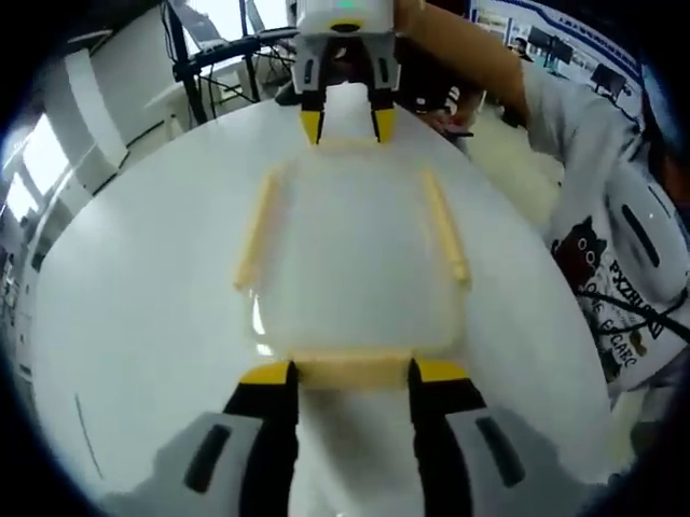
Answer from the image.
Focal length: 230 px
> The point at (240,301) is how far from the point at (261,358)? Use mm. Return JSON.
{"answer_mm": 43}
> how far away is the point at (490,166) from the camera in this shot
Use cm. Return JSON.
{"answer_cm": 129.9}
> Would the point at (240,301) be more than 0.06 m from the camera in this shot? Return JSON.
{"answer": true}
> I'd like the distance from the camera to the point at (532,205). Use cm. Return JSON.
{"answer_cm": 112.0}
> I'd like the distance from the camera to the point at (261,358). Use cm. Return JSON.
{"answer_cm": 12.4}
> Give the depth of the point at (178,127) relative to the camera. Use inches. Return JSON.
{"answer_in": 60.2}
